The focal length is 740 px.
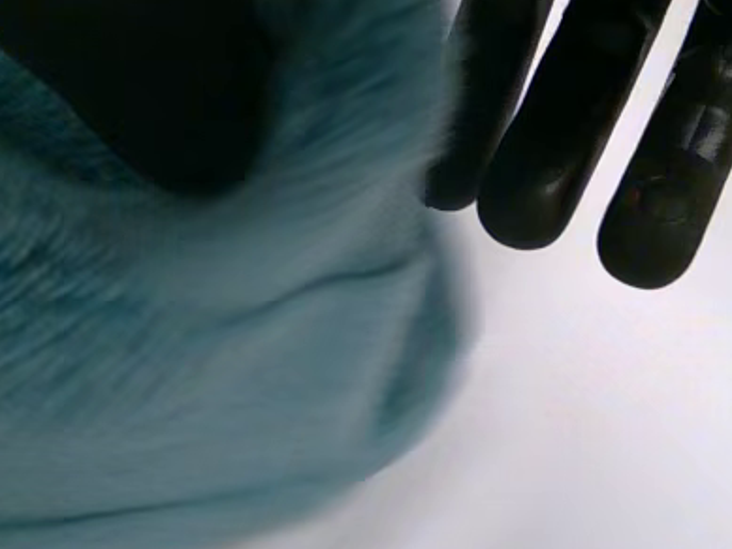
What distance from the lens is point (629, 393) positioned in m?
0.299

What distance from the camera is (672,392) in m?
0.314

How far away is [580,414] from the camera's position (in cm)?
27.8

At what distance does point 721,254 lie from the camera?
0.391 meters

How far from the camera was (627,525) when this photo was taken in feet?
0.862

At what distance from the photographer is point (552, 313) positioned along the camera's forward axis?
0.973 feet

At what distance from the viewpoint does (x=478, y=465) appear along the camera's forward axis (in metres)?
0.243

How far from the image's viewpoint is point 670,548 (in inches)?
10.51
